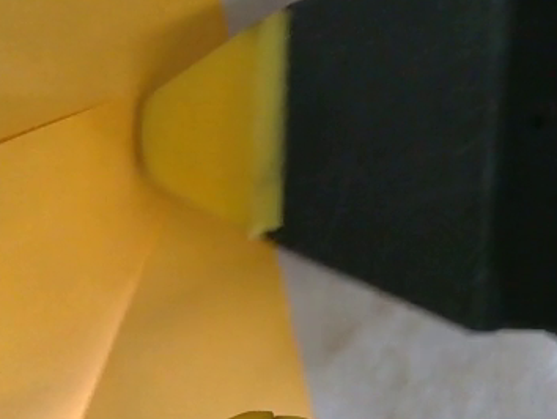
Find the distance between the spot at (296, 370) and the camera. Say it as you would aloud. one hundred fifty-five millimetres
What's the range from the camera to the spot at (145, 295)? Say it as you would aloud. one hundred twenty-four millimetres
Which is nearer to the camera, would you say: the spot at (110, 361) or the spot at (265, 237)? the spot at (265, 237)
What's the range from the camera to the spot at (76, 200)? Say it as you would aloud. one hundred thirteen millimetres
